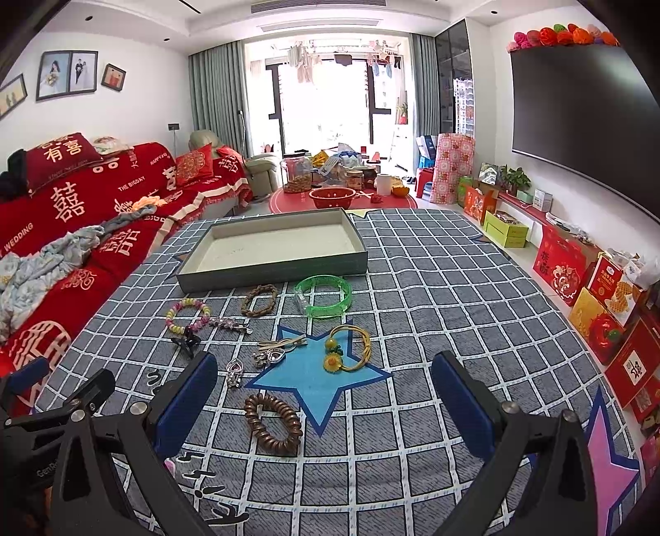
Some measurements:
Question: Along the viewing direction, how far away is point x=143, y=234 (cm)? Round it.
Answer: Roughly 99 centimeters from the viewpoint.

Question: Does the camera see point x=215, y=132 from a shorter distance than point x=155, y=143? (yes/no)
Answer: No.

Question: Is point x=215, y=398 set back farther from the camera than point x=451, y=147? (yes/no)
Answer: No.

Question: How much more distant than point x=258, y=448 is point x=173, y=282 (cm)? Round it.
Answer: About 22 centimeters further away.

Question: What distance is there between point x=173, y=282 and point x=451, y=147 (cm)? Round it.
Answer: That's roughly 269 centimeters.

Question: how far is point x=215, y=132 from point x=215, y=398 in real life
(in cm) Round it.
Answer: Straight line: 369 centimeters.

Question: How far would I have to move to get from point x=143, y=234 to point x=258, y=448 in a straight line (cm)? Round it.
Answer: Estimated: 121 centimeters.

